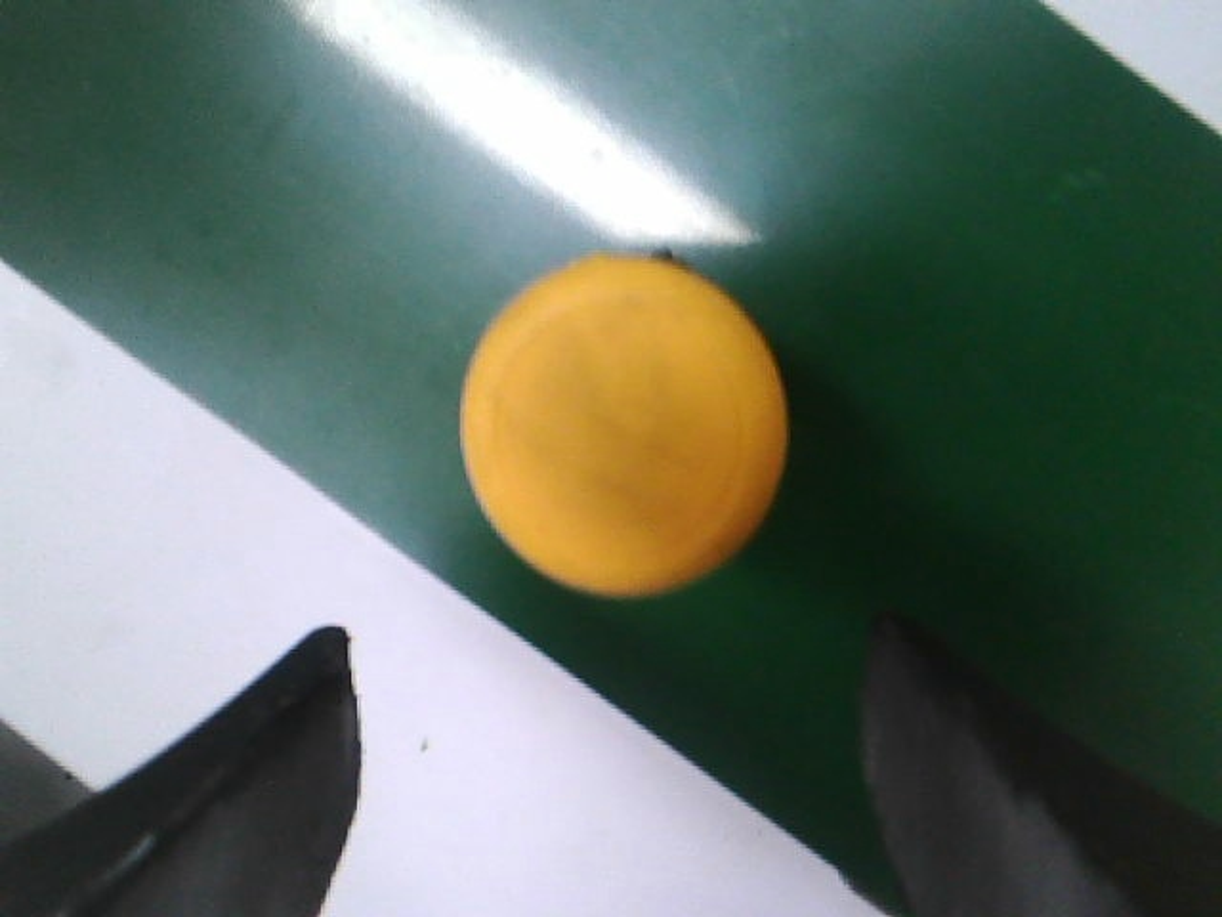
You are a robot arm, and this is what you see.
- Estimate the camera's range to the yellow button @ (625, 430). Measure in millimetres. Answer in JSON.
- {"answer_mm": 122}
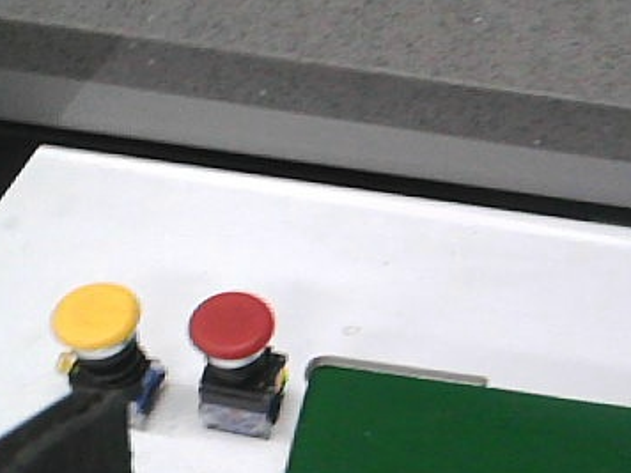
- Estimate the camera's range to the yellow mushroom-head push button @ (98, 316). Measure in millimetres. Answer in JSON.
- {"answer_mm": 394}
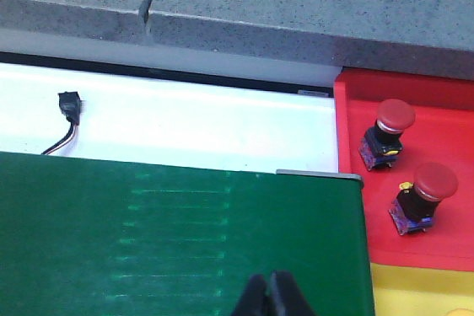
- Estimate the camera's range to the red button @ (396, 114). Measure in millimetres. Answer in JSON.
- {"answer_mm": 407}
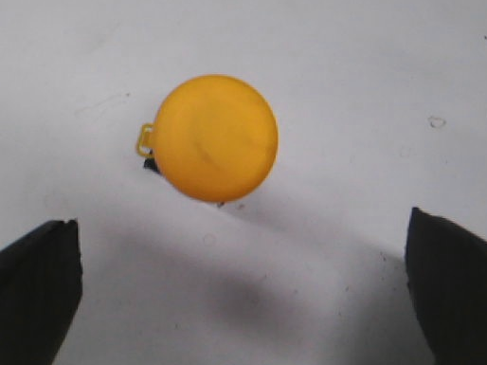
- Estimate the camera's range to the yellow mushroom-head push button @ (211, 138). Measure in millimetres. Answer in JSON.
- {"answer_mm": 137}
